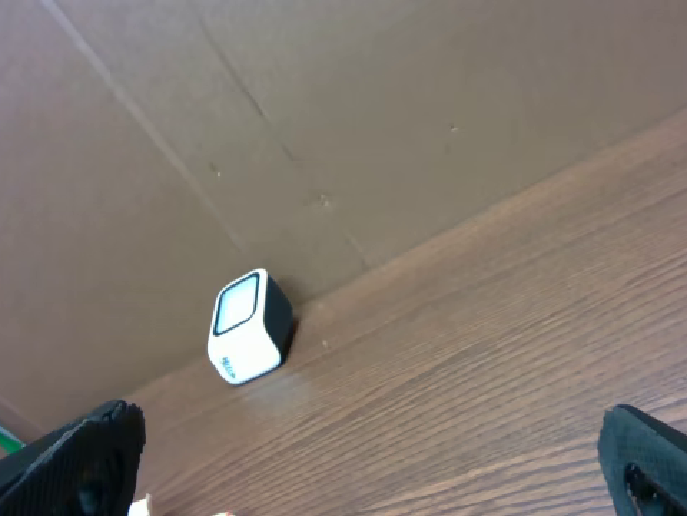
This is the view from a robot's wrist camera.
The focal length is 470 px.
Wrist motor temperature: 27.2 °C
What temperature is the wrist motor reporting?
The wrist motor is reporting 27.2 °C.
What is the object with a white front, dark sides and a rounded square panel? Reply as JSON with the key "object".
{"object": "small box-shaped device"}
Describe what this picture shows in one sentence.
A small white and black boxy device sits on a wood-grain surface against a plain brownish wall, with dark gripper fingertips visible at the lower corners.
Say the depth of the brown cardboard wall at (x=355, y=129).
0.580 m
